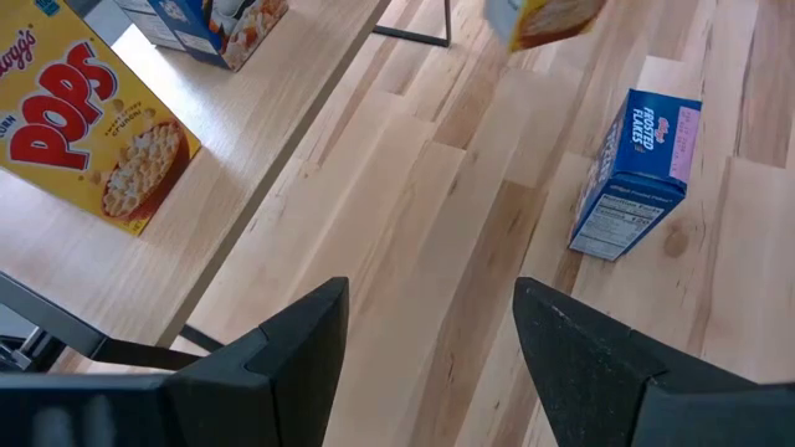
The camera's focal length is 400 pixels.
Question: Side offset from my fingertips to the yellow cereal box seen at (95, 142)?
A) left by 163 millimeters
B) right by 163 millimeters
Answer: A

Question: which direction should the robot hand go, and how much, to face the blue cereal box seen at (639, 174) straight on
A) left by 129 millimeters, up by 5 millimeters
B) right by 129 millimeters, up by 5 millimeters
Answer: B

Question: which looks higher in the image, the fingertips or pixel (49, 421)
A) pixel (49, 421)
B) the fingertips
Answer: B

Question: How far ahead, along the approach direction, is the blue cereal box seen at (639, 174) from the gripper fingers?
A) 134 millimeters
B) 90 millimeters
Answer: A

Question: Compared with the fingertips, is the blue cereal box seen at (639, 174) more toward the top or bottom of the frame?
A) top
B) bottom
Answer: A

